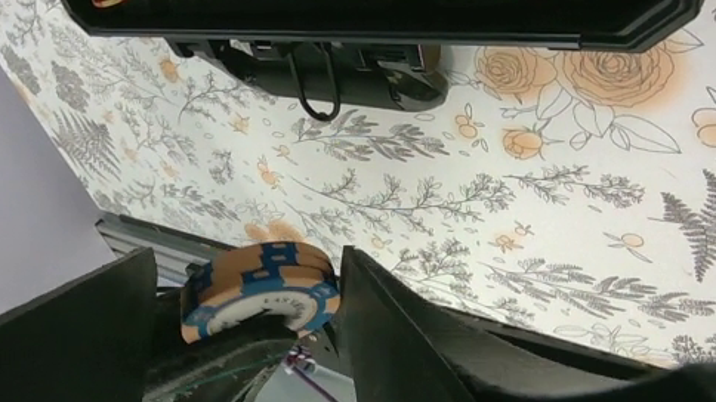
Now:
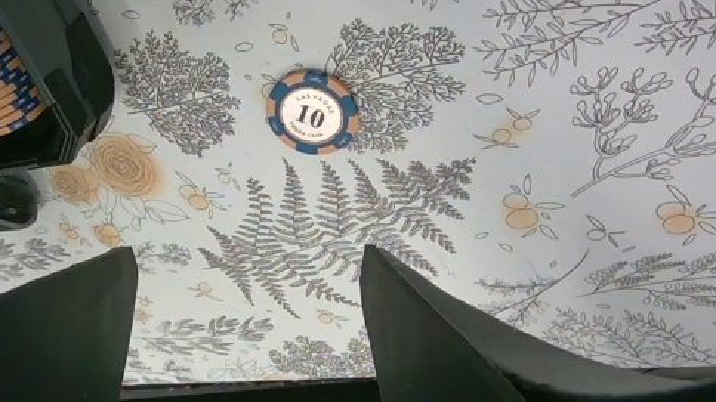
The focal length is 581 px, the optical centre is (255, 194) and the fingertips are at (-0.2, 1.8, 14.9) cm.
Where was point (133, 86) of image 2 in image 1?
out of view
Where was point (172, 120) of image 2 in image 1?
out of view
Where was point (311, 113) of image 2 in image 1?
out of view
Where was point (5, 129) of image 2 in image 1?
out of view
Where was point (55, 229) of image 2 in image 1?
[446, 120]
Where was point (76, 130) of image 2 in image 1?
[697, 5]
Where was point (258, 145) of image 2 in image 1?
out of view
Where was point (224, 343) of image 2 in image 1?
[610, 306]
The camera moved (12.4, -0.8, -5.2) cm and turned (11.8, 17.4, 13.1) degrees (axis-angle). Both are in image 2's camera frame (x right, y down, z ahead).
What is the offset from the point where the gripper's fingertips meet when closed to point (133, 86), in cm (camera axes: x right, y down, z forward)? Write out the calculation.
In image 1: out of view, so can't triangulate
Depth ≈ 27.1 cm
Right of the camera = (x − centre x) × depth ÷ focal length = (133 − 255) × 27.1 ÷ 581 = -5.7 cm
Down from the camera = (y − centre y) × depth ÷ focal length = (86 − 194) × 27.1 ÷ 581 = -5.0 cm
From the fingertips = (right, down, depth) − fingertips = (-5.7, -5.0, 27.1) − (-0.2, 1.8, 14.9) = (-5.5, -6.8, 12.2) cm
Between the fingers? no
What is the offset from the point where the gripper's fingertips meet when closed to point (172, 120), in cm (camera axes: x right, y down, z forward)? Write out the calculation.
In image 1: out of view, so can't triangulate
Depth ≈ 27.7 cm
Right of the camera = (x − centre x) × depth ÷ focal length = (172 − 255) × 27.7 ÷ 581 = -4.0 cm
Down from the camera = (y − centre y) × depth ÷ focal length = (120 − 194) × 27.7 ÷ 581 = -3.5 cm
From the fingertips = (right, down, depth) − fingertips = (-4.0, -3.5, 27.7) − (-0.2, 1.8, 14.9) = (-3.8, -5.3, 12.8) cm
Between the fingers? no
